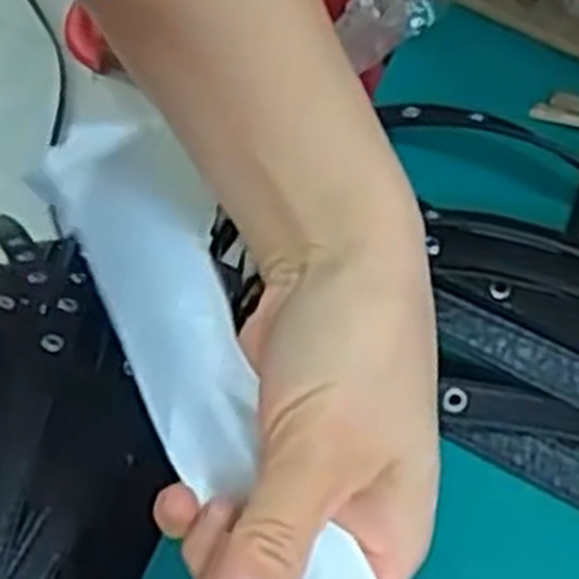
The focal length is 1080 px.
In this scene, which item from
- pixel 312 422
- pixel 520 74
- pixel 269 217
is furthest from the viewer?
pixel 520 74

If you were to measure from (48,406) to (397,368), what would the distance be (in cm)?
23.9

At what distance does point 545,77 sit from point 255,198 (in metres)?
0.24

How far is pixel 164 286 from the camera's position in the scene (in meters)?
0.37

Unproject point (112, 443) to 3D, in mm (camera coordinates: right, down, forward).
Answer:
(-81, 70, 503)

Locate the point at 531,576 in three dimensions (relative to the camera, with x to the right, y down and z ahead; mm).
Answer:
(96, 114, 446)

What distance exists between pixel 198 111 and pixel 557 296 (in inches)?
7.33

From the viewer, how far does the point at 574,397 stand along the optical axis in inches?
17.42

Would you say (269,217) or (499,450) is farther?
(499,450)

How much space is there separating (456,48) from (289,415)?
0.954ft

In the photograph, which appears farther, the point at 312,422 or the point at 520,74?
the point at 520,74

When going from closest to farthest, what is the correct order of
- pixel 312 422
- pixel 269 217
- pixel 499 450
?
pixel 312 422 → pixel 269 217 → pixel 499 450

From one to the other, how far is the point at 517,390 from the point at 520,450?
28 millimetres

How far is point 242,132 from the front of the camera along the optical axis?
13.38 inches

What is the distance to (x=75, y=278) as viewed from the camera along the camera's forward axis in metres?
0.57

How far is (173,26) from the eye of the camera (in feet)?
1.14

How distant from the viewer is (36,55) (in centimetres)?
130.3

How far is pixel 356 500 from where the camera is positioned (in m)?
0.30

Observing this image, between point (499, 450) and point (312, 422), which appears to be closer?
point (312, 422)

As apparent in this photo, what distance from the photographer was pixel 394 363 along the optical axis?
0.30 meters

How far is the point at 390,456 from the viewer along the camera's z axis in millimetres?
298

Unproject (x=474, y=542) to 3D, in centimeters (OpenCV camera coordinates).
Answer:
(7.5, 10.2, 45.0)
